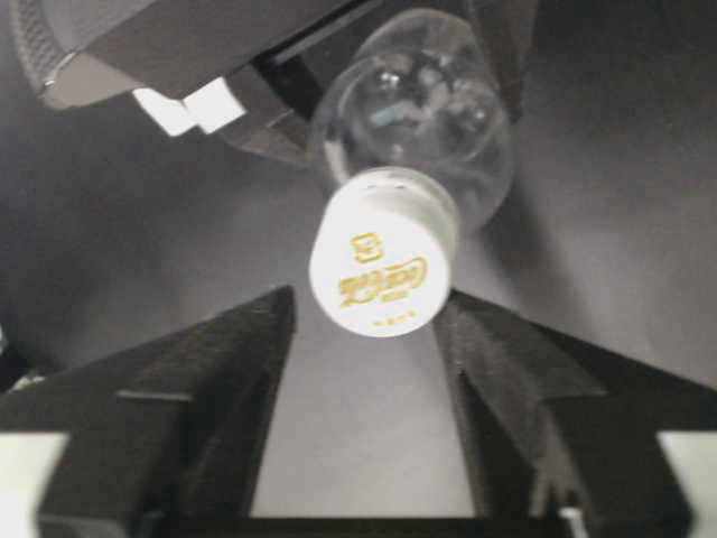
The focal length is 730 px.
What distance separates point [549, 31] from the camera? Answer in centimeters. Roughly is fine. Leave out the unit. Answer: 31
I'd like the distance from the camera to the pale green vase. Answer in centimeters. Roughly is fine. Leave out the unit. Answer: not in view
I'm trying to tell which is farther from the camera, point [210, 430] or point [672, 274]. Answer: point [672, 274]
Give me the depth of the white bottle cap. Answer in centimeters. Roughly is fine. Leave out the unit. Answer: 15
